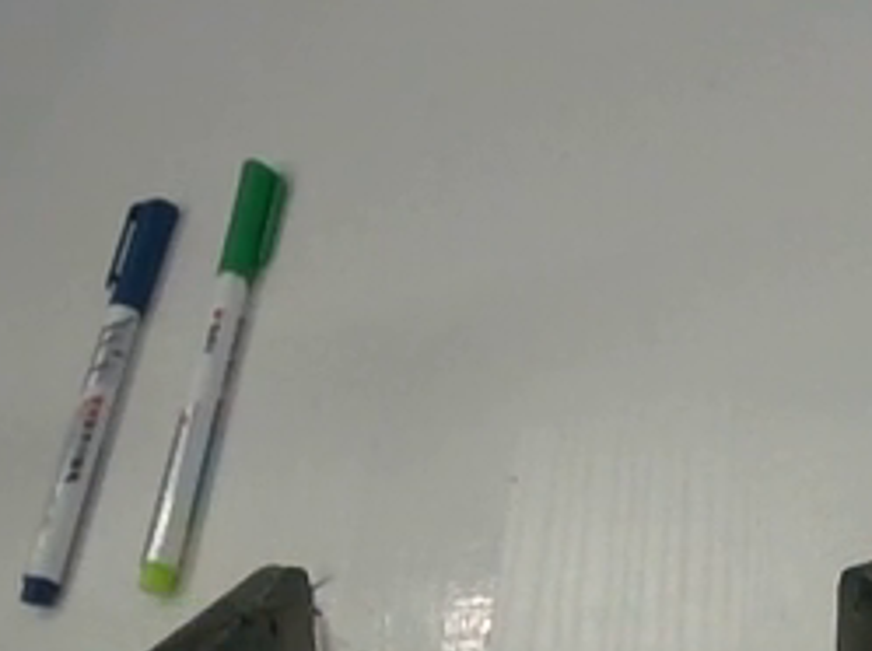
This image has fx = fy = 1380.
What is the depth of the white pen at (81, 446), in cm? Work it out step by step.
Actual size: about 13.9 cm
Edge pixels: (33, 604), (157, 199)
Size in pixels = sqrt((157 - 33)^2 + (604 - 199)^2) = 424 px
Distance = focal length * actual size / size in pixels = 1380 * 13.9 / 424 = 45.2 cm
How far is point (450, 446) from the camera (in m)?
0.366
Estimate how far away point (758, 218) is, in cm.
34.9
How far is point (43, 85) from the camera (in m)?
0.541
